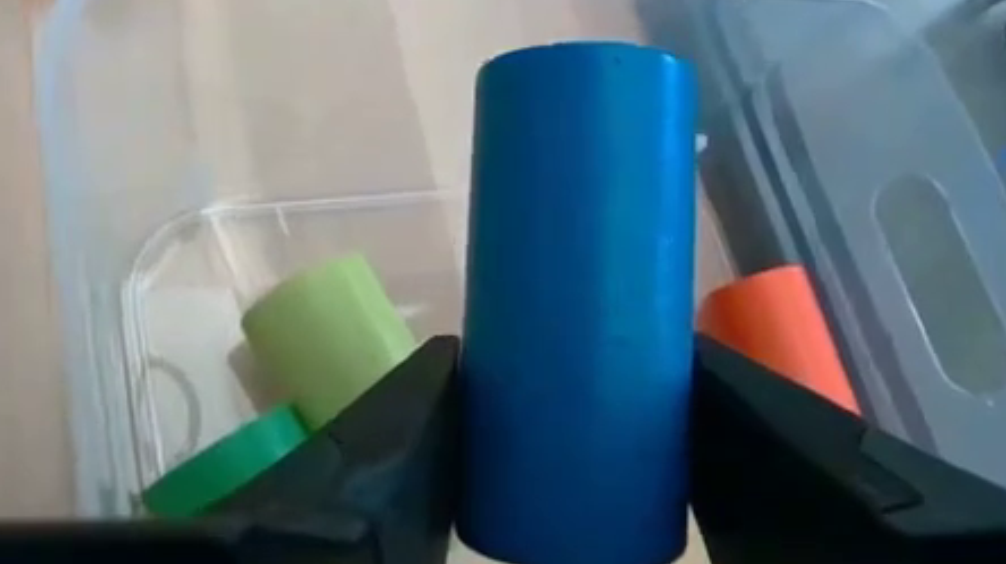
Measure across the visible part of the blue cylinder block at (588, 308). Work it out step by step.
Real size ≈ 2.8 cm
Edges: (465, 302), (691, 313)
Apparent size = √((691 − 465)² + (313 − 302)²) = 226 px
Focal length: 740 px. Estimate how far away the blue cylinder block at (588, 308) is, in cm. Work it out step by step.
Depth = focal length × real size / apparent size = 740 × 2.8 / 226 = 9.2 cm
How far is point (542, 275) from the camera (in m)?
0.087
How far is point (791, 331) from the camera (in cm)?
19.8
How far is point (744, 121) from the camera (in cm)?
22.4
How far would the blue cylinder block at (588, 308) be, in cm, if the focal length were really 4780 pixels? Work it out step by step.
Depth = focal length × real size / apparent size = 4780 × 2.8 / 226 = 59.2 cm
